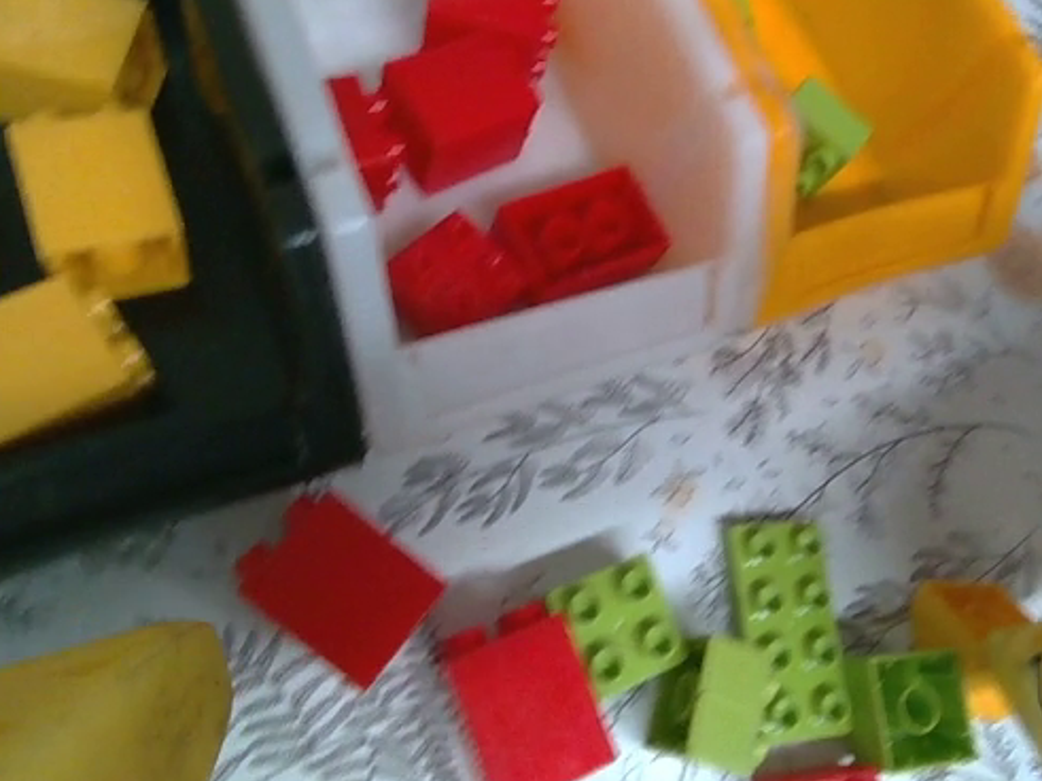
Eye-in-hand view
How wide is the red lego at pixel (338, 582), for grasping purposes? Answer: roughly 3.8 cm
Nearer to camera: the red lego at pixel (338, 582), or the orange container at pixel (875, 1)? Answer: The nearer one is the red lego.
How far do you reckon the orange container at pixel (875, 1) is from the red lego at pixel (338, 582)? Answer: My estimate is 28.3 cm.
